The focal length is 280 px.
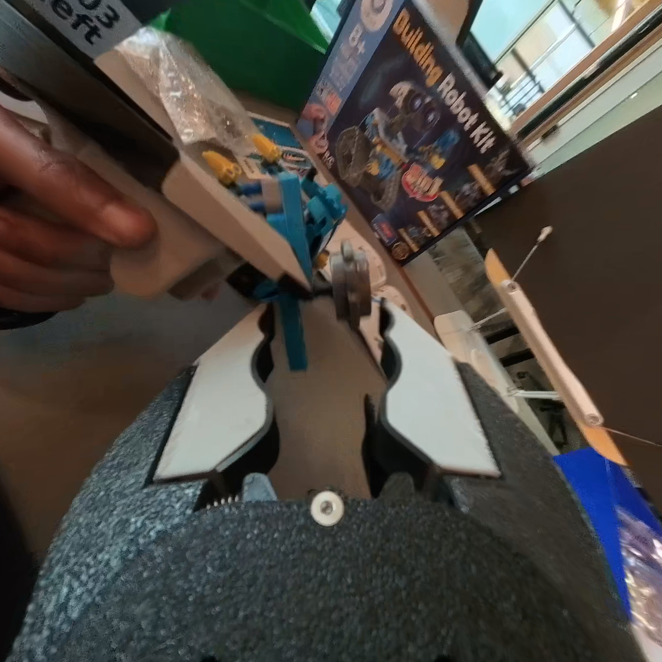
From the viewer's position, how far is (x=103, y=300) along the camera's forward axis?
20.0 cm

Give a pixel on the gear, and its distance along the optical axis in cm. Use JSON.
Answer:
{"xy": [349, 283], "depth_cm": 10.9}

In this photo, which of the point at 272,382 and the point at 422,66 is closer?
the point at 272,382

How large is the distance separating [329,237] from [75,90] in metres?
0.167

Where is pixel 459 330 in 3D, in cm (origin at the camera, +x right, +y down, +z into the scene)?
(25.0, 0.0, 54.1)

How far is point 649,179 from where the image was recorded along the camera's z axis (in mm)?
338

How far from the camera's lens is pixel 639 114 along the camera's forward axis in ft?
9.094

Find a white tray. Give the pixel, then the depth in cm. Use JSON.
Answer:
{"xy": [462, 333], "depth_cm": 54.3}

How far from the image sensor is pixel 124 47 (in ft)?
0.944

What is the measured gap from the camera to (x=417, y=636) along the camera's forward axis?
0.125 feet

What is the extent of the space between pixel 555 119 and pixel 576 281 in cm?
243.4

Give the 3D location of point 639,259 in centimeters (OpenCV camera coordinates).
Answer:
(37.6, -8.7, 33.8)

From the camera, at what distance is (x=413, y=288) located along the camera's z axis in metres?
0.508

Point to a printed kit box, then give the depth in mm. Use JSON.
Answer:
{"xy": [412, 136], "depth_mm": 401}

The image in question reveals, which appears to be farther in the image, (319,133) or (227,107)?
(319,133)

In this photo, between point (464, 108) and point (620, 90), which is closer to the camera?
point (464, 108)

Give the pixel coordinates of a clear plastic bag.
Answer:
(193,89)

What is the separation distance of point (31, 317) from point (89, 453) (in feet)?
0.268

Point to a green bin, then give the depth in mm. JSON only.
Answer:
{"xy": [250, 43], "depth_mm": 372}

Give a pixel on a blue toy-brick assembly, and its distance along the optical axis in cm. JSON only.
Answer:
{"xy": [297, 229], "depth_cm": 12.1}

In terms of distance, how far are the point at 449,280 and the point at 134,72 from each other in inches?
103.36

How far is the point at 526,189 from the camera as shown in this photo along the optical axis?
1.292 feet

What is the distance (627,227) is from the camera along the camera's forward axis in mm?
345
